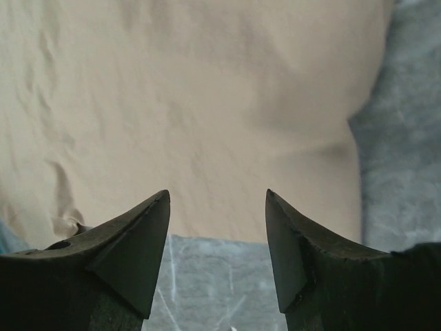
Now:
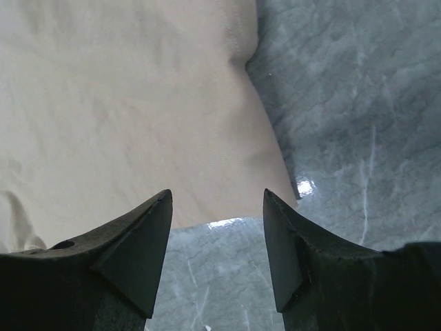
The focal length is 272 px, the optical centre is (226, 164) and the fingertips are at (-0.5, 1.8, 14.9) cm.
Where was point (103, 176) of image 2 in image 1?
[162, 174]
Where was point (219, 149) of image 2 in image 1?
[293, 183]
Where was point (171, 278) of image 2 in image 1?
[208, 280]
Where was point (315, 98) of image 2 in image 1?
[410, 163]
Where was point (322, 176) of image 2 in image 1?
[392, 232]
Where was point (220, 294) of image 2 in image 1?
[254, 305]
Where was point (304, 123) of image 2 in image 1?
[390, 182]
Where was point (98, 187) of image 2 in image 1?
[153, 183]
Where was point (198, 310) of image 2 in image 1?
[228, 313]
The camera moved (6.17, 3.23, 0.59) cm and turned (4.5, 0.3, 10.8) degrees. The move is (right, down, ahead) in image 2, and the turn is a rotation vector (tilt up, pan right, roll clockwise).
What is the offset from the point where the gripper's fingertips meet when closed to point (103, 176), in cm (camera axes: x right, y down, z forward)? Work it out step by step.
Match in image 1: (162, 174)
Lens distortion: small
Without the rotation = (162, 174) rotated by (-4.5, -0.3, -10.8) degrees = (165, 207)
Shift in x = 165 - 103 = 62 px
Pixels from centre = 165 - 226 = -61 px
Depth = (focal length × move right - pixels from centre × move ahead) / shift = (272 × 6.17 - (-61) × 0.59) / 62 = (1678.24 - (-35.99)) / 62 = 1714.23 / 62 = 27.6 cm
Right of the camera = (x - centre x) × depth / focal length = (103 - 226) × 27.6 / 272 = -12.5 cm
Down from the camera = (y - centre y) × depth / focal length = (176 - 164) × 27.6 / 272 = 1.2 cm
From the fingertips = (right, down, depth) - fingertips = (-12.5, 1.2, 27.6) - (-0.5, 1.8, 14.9) = (-12.0, -0.6, 12.7) cm
Between the fingers? no
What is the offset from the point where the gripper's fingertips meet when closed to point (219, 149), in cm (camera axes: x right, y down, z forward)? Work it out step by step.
Match in image 1: (293, 183)
Lens distortion: small
Without the rotation = (293, 183) rotated by (-4.5, -0.3, -10.8) degrees = (296, 192)
Shift in x = 296 - 219 = 77 px
Pixels from centre = 296 - 226 = 70 px
Depth = (focal length × move right - pixels from centre × move ahead) / shift = (272 × 6.17 - 70 × 0.59) / 77 = (1678.24 - 41.3) / 77 = 1636.94 / 77 = 21.3 cm
Right of the camera = (x - centre x) × depth / focal length = (219 - 226) × 21.3 / 272 = -0.5 cm
Down from the camera = (y - centre y) × depth / focal length = (149 - 164) × 21.3 / 272 = -1.2 cm
From the fingertips = (right, down, depth) - fingertips = (-0.5, -1.2, 21.3) - (-0.5, 1.8, 14.9) = (0.0, -3.0, 6.4) cm
Between the fingers? no
